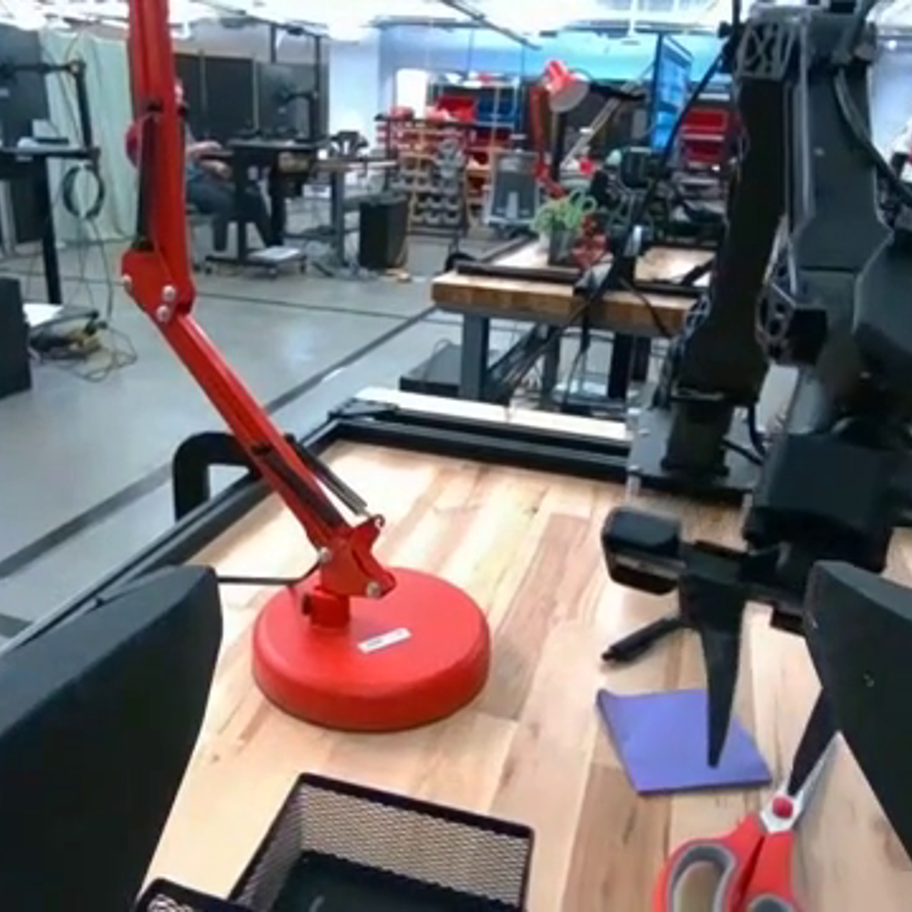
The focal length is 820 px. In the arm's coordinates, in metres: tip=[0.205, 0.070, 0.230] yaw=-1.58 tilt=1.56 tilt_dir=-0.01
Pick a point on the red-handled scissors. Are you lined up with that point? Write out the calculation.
Red-handled scissors: at (733, 862)
Going straight down, the gripper lands: below the image
Offset right in the image ≈ 0.132 m
Offset up in the image ≈ 0.197 m
Image right, in the arm's axes = (cos(yaw), sin(yaw)) = (cos(-1.58), sin(-1.58)) = (-0.009, -1.000)
Image up, in the arm's axes = (-sin(yaw), cos(yaw)) = (1.000, -0.009)
Move = offset right · image right + offset up · image up = 0.132 · (-0.009, -1.000) + 0.197 · (1.000, -0.009) = (0.196, -0.134) m
Goal = tip + move = (0.205, 0.070) + (0.196, -0.134) = (0.401, -0.064) m
Distance to move = √(0.196² + (-0.134)²) = 0.237 m
Lined up (within 0.02 m)? 0.237 ≥ 0.02, so no
